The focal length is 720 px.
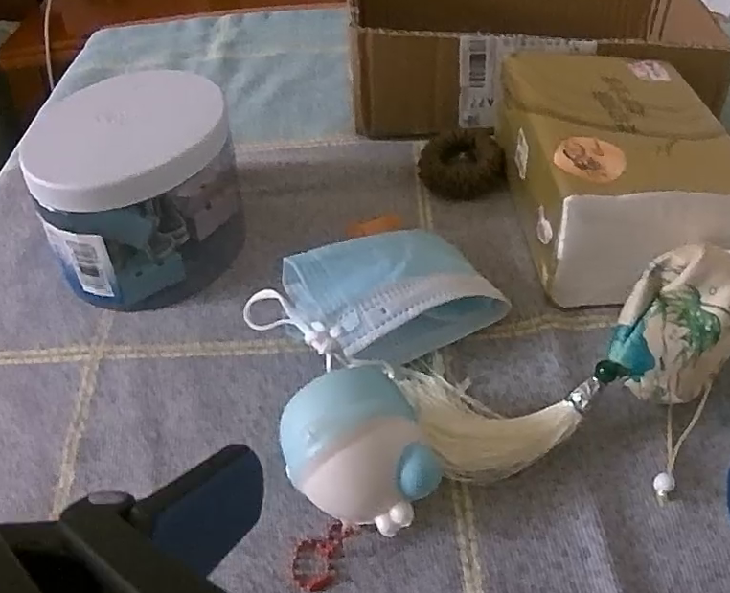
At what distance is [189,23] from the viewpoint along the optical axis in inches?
21.64

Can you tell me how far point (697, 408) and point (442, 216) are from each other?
0.515 ft

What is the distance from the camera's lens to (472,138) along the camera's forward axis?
1.216 feet

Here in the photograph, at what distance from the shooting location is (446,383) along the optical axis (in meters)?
0.269

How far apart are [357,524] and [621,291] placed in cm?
15.2

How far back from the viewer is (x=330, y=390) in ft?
0.724

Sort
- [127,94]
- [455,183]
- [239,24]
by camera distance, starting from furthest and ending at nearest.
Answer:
[239,24] > [455,183] > [127,94]

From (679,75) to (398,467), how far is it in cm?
29.1

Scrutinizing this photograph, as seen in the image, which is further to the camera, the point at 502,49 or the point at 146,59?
the point at 146,59

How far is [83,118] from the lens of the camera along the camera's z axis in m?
0.307

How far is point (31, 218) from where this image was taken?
371 millimetres

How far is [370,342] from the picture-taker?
0.261 meters

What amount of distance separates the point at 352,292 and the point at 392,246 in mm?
33

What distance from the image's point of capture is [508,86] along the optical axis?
13.58 inches

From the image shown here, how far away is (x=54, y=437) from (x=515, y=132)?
0.818 feet

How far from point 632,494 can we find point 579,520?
2.3cm

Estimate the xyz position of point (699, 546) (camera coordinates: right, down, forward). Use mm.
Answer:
(110, 86, 212)

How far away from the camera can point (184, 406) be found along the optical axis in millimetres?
275

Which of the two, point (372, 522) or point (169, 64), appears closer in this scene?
point (372, 522)

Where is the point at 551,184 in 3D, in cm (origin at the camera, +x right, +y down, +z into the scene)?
(7.5, -4.5, 27.9)

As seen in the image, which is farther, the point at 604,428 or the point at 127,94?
the point at 127,94

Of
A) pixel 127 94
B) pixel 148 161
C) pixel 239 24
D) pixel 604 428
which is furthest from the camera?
pixel 239 24

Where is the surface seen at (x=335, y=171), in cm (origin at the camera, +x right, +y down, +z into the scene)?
(-1.7, -6.7, 38.3)
